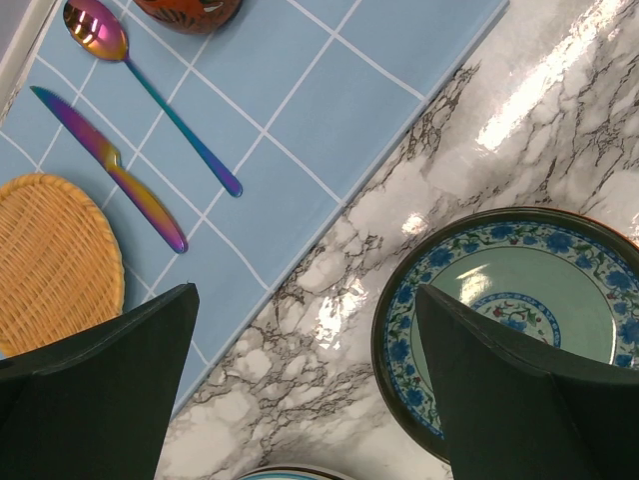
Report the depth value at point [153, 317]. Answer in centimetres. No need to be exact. 11 cm
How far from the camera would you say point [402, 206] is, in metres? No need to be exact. 0.26 m
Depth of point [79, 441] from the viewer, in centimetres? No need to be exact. 8 cm
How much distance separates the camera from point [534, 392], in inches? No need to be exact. 3 in
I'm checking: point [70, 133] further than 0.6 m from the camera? no
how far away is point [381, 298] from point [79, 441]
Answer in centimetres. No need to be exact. 16 cm
